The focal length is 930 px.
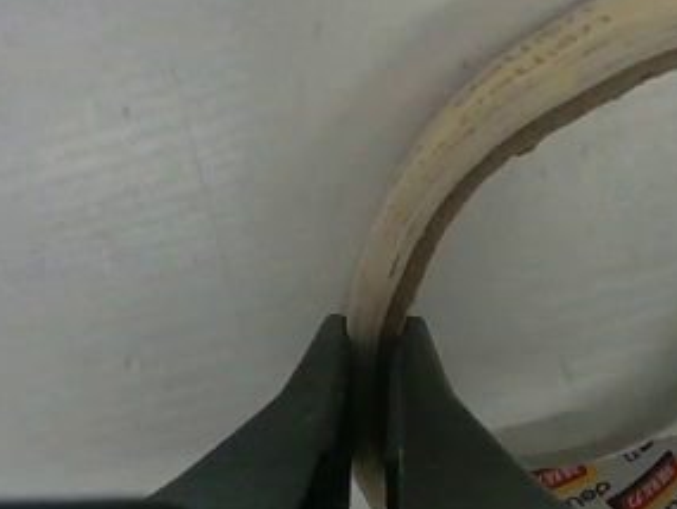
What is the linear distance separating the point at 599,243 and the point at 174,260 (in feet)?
0.221

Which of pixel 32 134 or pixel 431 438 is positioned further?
pixel 32 134

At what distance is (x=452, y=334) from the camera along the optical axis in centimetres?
15.3

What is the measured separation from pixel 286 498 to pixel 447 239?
71 mm

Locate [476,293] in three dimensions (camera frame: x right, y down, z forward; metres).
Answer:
(0.022, 0.006, 0.149)

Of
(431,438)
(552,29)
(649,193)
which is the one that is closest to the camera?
(431,438)

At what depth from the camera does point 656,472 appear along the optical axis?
0.153m

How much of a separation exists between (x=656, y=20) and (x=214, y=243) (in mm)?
74

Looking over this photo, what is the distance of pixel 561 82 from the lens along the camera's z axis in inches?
4.47

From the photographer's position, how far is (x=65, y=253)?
0.150 m

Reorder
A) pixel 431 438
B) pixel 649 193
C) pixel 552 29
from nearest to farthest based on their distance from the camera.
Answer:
pixel 431 438
pixel 552 29
pixel 649 193

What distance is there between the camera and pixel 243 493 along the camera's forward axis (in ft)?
0.273

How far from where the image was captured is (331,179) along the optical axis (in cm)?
14.1

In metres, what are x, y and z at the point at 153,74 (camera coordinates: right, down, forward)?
(-0.027, -0.026, 0.136)

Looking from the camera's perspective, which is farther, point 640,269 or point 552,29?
point 640,269

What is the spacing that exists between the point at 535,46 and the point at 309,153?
3.8 cm

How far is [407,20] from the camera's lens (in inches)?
5.11

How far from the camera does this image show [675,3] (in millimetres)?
109

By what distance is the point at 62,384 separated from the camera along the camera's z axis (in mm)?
161

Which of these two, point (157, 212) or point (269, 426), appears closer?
point (269, 426)

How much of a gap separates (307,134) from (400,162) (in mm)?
14

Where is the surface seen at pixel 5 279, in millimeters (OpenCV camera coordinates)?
(-53, 4, 152)
